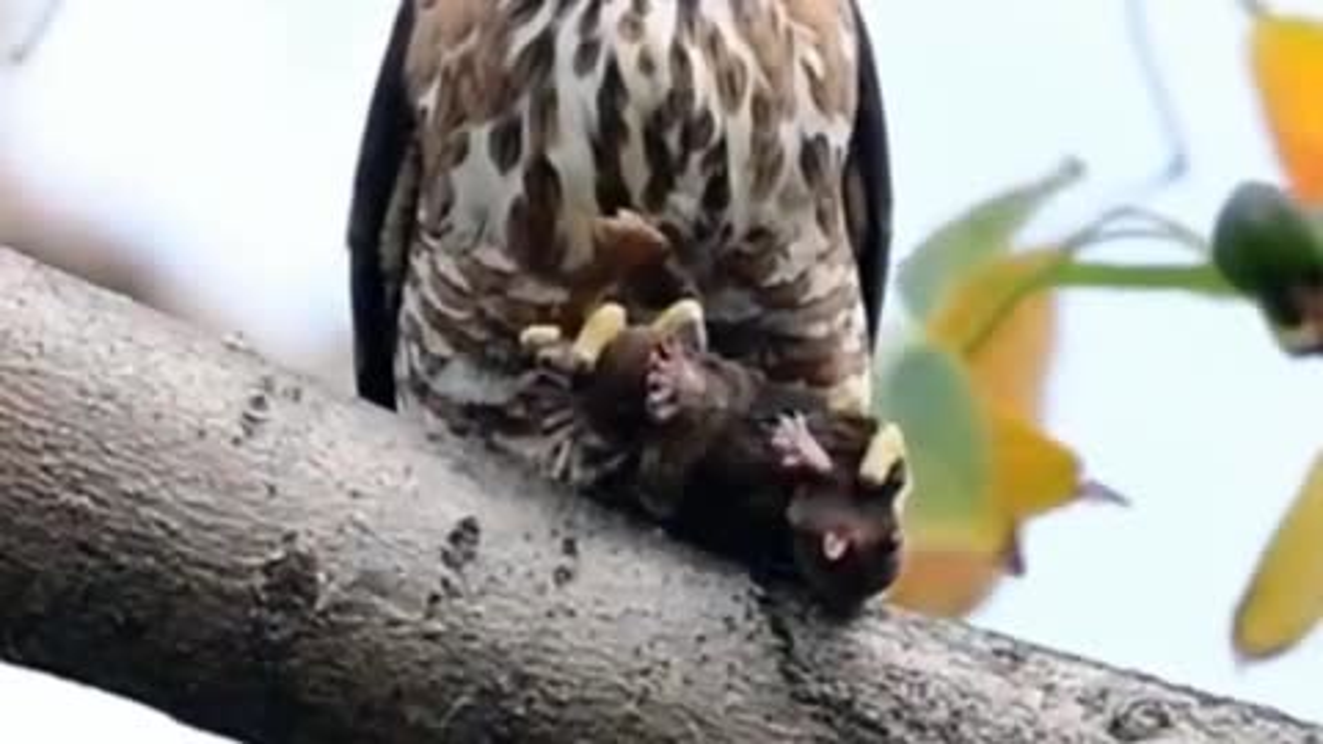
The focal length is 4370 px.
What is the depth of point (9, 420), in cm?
111.2
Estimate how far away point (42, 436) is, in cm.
111.2
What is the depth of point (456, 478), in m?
1.22
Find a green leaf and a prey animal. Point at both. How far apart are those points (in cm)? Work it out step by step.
Green leaf: pixel (977, 238), depth: about 107.2 cm
Prey animal: pixel (734, 442), depth: about 126.9 cm
Offset across the image: about 7.7 cm
Depth offset = 126.9 - 107.2 = 19.7 cm
Distance = sqrt(offset across the image^2 + depth offset^2) = sqrt(7.7^2 + 19.7^2) = 21.2 cm
